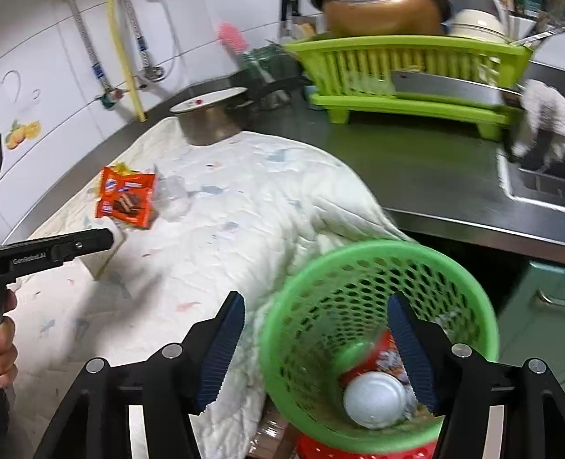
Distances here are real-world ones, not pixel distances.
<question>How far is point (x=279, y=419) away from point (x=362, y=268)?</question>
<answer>56.9 cm</answer>
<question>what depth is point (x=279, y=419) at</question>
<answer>66.0 cm</answer>
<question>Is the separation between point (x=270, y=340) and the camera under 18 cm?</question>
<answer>No</answer>
